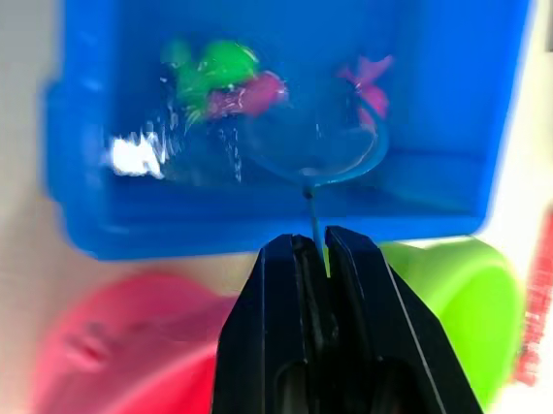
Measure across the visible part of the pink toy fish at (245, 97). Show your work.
True size ≈ 1.4 cm
Opposite edges: (241, 86), (252, 116)
Size in the image = sqrt((252 - 241)^2 + (116 - 86)^2) = 32 px
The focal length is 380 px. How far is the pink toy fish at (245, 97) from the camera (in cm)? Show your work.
Depth = focal length * true size / size in the image = 380 * 1.4 / 32 = 16.6 cm
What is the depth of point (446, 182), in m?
0.204
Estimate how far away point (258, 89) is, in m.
0.171
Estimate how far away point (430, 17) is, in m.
0.202
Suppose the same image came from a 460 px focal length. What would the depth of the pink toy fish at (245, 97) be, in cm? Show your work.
Depth = focal length * true size / size in the image = 460 * 1.4 / 32 = 20.1 cm
